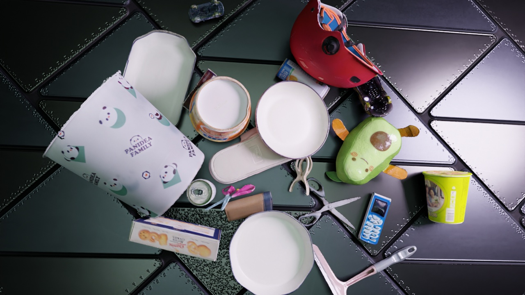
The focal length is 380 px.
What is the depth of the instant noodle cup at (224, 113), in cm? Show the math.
Edge pixels: (219, 76), (219, 142)
Physical span ≈ 15.1 cm
Span in pixels = 142 − 76 = 66 px
Distance = focal length × physical span ÷ span in pixels = 380 × 15.1 ÷ 66 = 86.9 cm
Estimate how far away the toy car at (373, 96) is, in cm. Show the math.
Edge pixels: (366, 82), (385, 116)
Physical span ≈ 9.9 cm
Span in pixels = √((385 − 366)² + (116 − 82)²) = 39 px
Distance = focal length × physical span ÷ span in pixels = 380 × 9.9 ÷ 39 = 96.5 cm
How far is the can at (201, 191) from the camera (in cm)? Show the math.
Edge pixels: (186, 192), (216, 192)
Physical span ≈ 6.8 cm
Span in pixels = 216 − 186 = 30 px
Distance = focal length × physical span ÷ span in pixels = 380 × 6.8 ÷ 30 = 86.1 cm
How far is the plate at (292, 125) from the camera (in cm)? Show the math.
Edge pixels: (292, 81), (292, 159)
Physical span ≈ 18.9 cm
Span in pixels = 159 − 81 = 78 px
Distance = focal length × physical span ÷ span in pixels = 380 × 18.9 ÷ 78 = 92.1 cm
